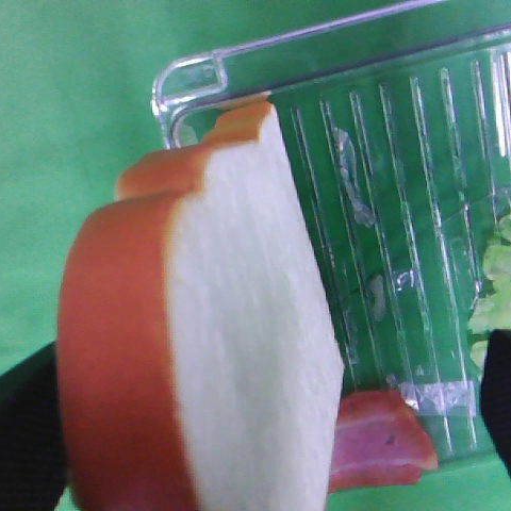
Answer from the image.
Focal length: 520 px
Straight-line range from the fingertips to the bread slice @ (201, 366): 4 cm.
